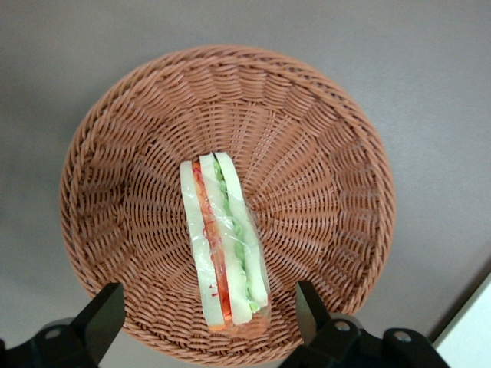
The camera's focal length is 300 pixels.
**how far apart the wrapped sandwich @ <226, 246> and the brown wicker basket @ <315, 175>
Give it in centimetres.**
~12.2 centimeters.

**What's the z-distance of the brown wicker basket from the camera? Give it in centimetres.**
~29.0 centimeters.

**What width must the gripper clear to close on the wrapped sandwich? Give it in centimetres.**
~5.0 centimeters.

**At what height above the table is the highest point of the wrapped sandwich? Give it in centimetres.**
~13.2 centimeters.

